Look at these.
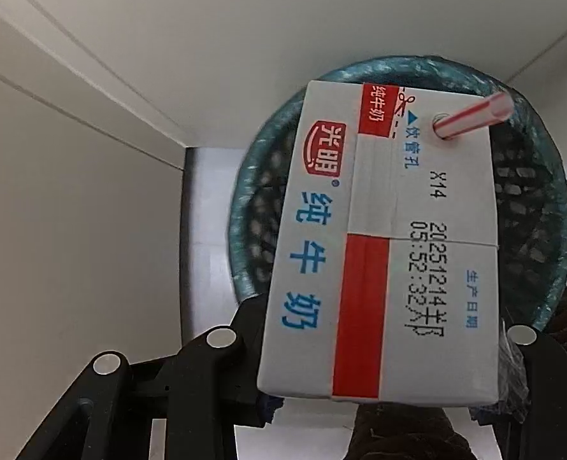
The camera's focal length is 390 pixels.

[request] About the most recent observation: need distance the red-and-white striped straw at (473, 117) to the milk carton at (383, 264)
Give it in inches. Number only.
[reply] 1.2
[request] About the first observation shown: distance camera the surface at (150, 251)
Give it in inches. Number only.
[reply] 23.6
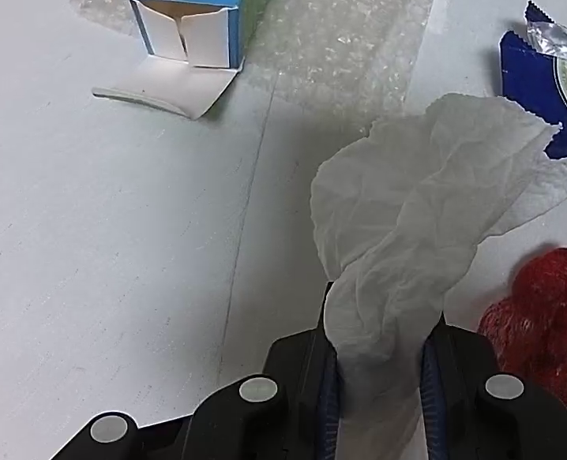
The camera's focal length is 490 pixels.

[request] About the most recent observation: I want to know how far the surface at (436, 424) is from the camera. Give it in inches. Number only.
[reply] 2.9
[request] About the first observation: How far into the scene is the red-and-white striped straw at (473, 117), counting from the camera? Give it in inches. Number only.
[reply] 2.4
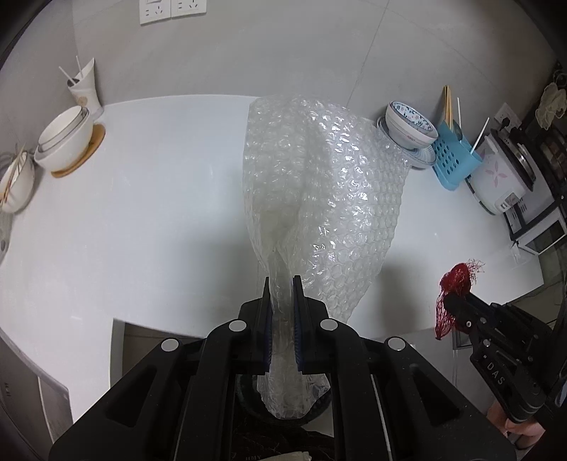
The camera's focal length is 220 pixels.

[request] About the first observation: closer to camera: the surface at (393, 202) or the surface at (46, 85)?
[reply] surface at (393, 202)
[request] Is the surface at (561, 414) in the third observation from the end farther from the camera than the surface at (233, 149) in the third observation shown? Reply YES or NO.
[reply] NO
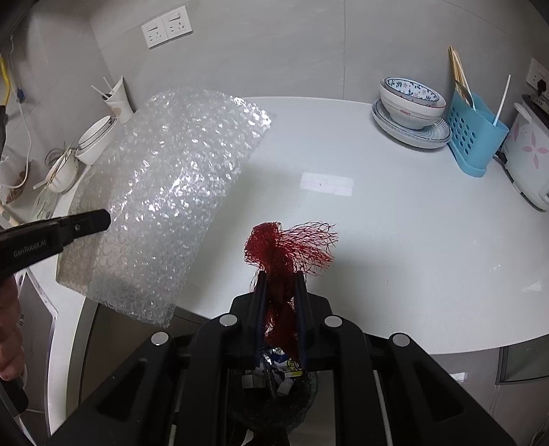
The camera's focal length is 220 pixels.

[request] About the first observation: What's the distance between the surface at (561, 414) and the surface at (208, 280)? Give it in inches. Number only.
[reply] 29.3
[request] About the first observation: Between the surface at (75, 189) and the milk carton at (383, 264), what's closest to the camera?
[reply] milk carton at (383, 264)
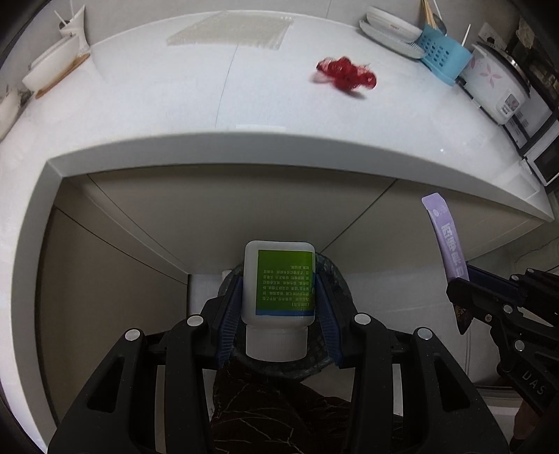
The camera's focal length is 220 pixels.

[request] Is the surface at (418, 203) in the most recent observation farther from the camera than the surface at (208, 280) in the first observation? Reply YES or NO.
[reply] NO
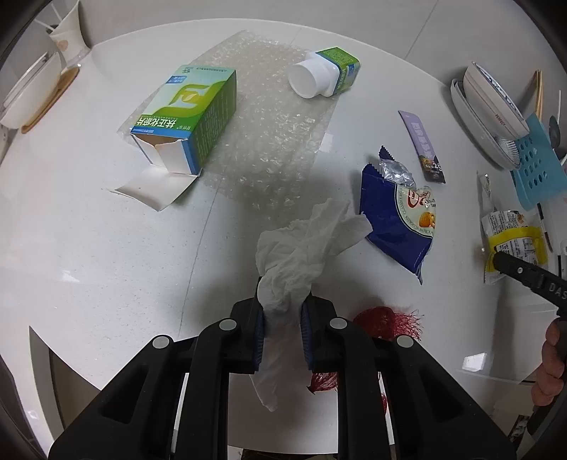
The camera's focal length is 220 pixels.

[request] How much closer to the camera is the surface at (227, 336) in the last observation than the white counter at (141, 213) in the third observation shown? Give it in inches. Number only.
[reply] 8.9
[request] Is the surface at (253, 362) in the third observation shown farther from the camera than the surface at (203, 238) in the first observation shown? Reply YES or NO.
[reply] NO
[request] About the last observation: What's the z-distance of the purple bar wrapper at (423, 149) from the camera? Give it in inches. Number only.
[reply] 7.2
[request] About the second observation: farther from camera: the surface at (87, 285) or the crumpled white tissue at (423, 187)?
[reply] surface at (87, 285)
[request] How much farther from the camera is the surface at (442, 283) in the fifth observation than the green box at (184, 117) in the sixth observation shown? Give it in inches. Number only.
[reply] 35.2
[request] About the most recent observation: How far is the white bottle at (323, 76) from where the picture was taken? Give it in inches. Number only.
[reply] 6.0
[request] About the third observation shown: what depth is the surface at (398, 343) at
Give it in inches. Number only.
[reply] 2.4
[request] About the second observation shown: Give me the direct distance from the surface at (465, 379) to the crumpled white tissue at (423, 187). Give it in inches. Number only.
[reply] 1.8
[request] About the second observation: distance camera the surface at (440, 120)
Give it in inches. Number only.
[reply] 4.2
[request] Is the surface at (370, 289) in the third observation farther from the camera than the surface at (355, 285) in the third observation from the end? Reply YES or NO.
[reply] YES
